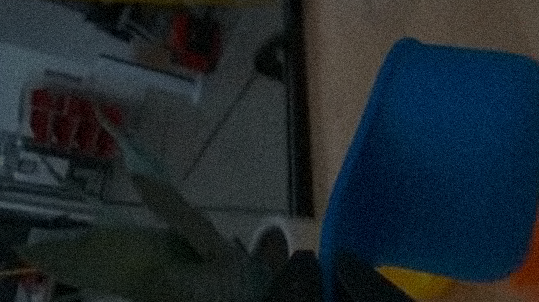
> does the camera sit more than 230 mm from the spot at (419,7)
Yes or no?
Yes.
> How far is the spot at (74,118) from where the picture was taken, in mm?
4214 mm.
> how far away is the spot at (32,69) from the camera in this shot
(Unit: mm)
4062 mm.
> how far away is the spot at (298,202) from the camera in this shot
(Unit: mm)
511 mm.
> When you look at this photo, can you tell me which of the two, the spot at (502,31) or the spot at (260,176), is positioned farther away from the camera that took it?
The spot at (260,176).
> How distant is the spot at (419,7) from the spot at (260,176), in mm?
2230 mm.
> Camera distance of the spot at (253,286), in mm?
372 mm.
